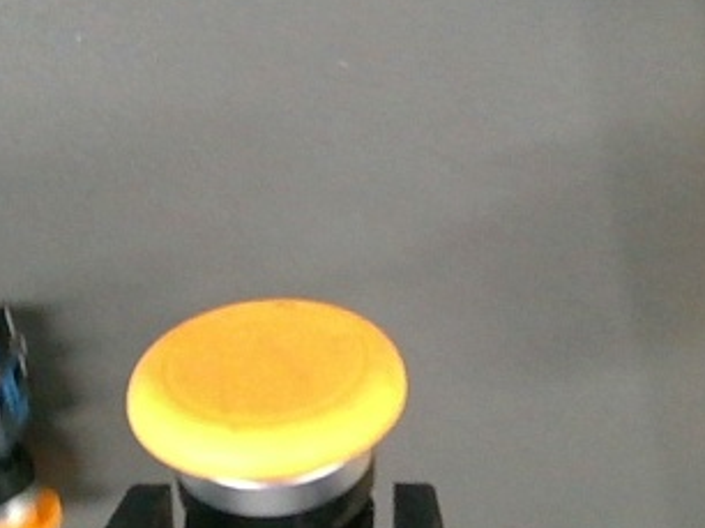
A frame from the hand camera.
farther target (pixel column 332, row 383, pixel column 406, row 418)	Pixel column 406, row 418.
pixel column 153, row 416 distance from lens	5 inches.
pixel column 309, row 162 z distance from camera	11 inches.
